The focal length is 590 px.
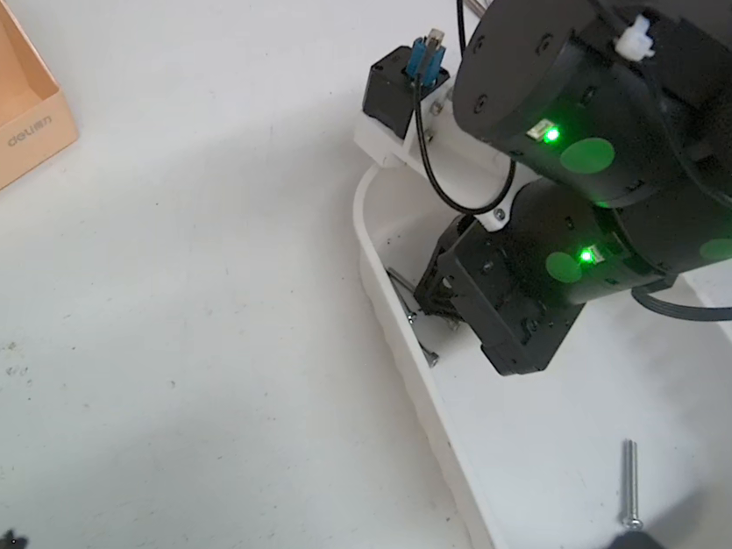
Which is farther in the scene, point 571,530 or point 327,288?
point 327,288

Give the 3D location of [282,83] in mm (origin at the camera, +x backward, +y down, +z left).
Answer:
(-454, -142, 67)

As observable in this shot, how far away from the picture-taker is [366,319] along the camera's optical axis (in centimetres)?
36.6

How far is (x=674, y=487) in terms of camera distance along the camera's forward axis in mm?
340

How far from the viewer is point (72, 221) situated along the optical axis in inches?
14.78

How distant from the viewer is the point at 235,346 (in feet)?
1.145

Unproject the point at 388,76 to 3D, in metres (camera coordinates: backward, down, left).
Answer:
(-0.291, -0.094, -0.011)

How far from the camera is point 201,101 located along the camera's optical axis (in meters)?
0.436

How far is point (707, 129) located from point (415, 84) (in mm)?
145

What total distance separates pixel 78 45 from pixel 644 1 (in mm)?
438

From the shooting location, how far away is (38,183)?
0.385 meters

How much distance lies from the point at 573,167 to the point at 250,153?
0.281 metres

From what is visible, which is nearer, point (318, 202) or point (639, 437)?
point (639, 437)

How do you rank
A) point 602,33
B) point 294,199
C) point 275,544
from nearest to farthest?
point 602,33 → point 275,544 → point 294,199

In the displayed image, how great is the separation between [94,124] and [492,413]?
33.0cm

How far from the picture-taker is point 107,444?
12.44 inches

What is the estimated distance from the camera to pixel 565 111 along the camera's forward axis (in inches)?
6.73

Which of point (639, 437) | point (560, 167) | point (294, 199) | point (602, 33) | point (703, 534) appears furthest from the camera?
point (294, 199)

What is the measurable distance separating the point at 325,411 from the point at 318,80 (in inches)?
9.81

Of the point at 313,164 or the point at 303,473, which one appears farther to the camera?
the point at 313,164

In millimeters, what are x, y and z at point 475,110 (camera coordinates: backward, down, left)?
(-187, -49, -34)

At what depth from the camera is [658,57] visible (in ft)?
0.526

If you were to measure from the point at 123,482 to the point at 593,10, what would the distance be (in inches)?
11.54
